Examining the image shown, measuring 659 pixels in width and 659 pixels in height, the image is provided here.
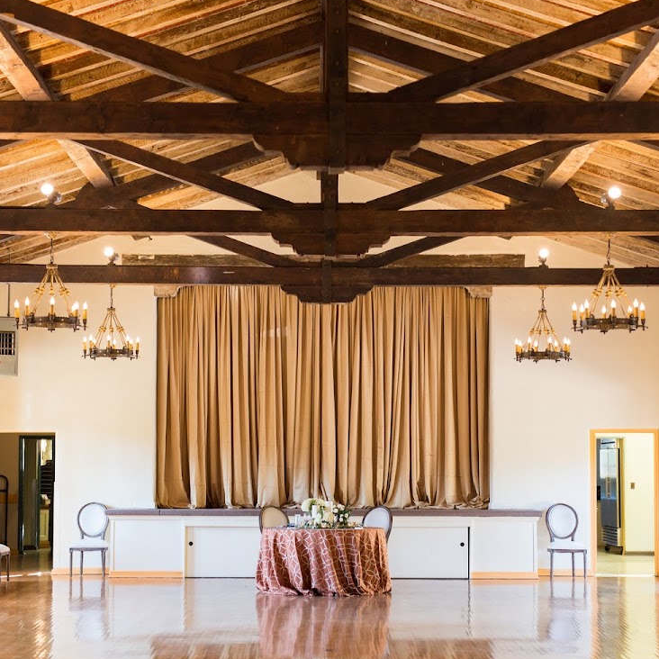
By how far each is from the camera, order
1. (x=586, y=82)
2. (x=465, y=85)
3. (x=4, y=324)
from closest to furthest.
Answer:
(x=465, y=85) → (x=586, y=82) → (x=4, y=324)

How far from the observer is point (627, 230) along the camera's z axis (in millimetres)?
8871

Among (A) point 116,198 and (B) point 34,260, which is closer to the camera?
(A) point 116,198

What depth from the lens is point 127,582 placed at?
12.6 meters

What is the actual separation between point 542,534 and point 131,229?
7105mm

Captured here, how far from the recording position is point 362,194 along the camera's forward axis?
44.9ft

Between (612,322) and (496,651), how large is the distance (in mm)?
2884

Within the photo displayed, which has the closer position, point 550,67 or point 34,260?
point 550,67

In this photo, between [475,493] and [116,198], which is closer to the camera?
[116,198]

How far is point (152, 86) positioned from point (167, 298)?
5.35m

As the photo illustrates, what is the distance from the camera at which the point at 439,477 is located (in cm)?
1348

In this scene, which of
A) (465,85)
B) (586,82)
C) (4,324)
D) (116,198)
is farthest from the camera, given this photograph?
(4,324)

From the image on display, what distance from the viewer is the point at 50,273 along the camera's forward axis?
30.7 ft

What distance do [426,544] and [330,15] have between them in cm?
825

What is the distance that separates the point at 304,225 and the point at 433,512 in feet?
17.8

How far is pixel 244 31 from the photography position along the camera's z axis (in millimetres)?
8630

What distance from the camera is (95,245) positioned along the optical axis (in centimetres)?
1357

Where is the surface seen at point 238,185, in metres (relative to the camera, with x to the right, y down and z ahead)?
(-0.77, -1.22, 8.75)

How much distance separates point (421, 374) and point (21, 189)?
5612mm

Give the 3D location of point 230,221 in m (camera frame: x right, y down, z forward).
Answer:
(-0.85, -0.92, 8.87)

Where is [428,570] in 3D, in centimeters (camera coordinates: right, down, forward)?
(125, 305, 1304)

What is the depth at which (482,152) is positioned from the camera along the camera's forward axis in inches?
421

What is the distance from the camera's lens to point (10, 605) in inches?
421
